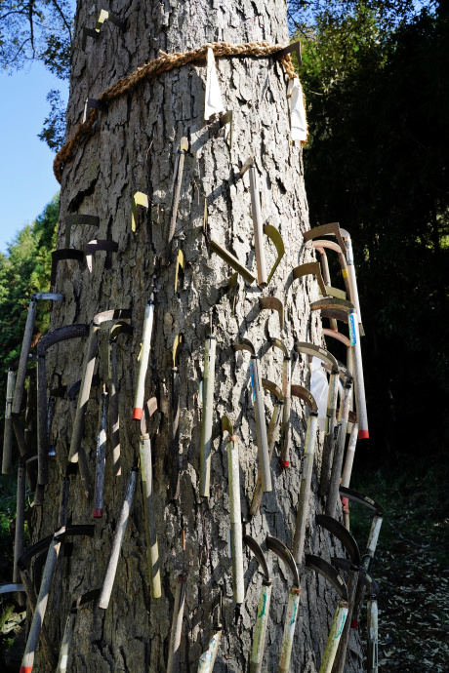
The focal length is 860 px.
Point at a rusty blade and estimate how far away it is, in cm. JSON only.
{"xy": [284, 556], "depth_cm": 203.2}
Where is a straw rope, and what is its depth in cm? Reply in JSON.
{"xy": [156, 69], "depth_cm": 226.0}
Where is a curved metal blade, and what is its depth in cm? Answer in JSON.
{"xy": [277, 245], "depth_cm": 221.7}
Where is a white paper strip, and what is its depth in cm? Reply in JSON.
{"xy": [212, 89], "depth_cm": 220.0}
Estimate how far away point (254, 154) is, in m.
2.287
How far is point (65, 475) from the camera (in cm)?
221.8
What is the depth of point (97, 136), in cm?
241.3
